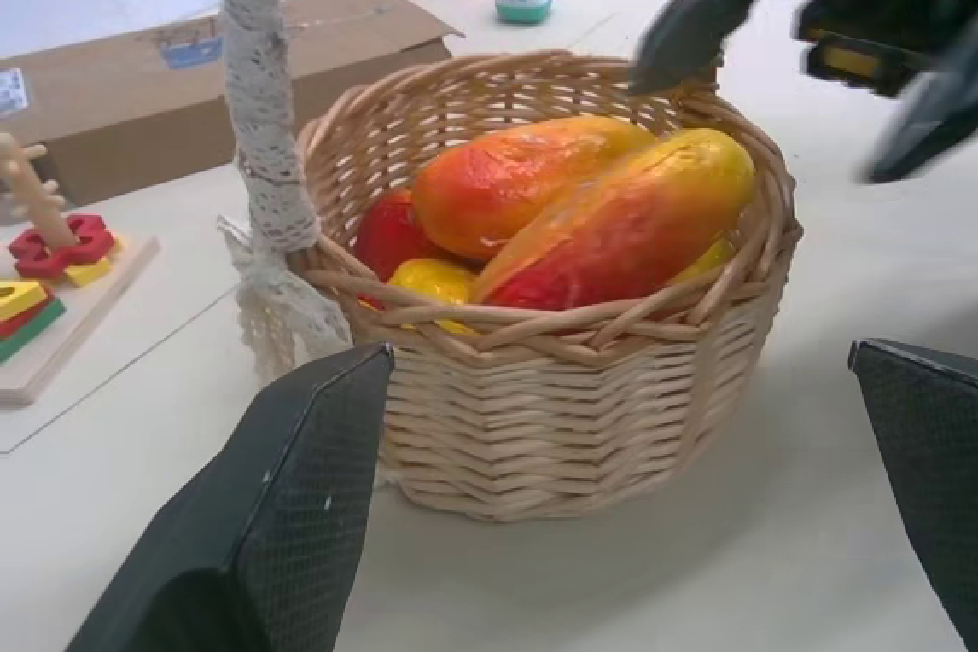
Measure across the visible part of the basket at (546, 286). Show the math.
Physical size ≈ 16.5 cm
Endpoints: (244, 267), (777, 302)
Size in pixels = √((777 − 244)² + (302 − 267)²) = 534 px
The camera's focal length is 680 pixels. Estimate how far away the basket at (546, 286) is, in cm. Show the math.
Depth = focal length × physical size / size in pixels = 680 × 16.5 / 534 = 21.0 cm
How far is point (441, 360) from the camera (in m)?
0.193
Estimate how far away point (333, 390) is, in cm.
7.8
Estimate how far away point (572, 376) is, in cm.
19.2
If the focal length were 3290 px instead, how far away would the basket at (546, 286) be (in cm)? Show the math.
Depth = focal length × physical size / size in pixels = 3290 × 16.5 / 534 = 101.7 cm
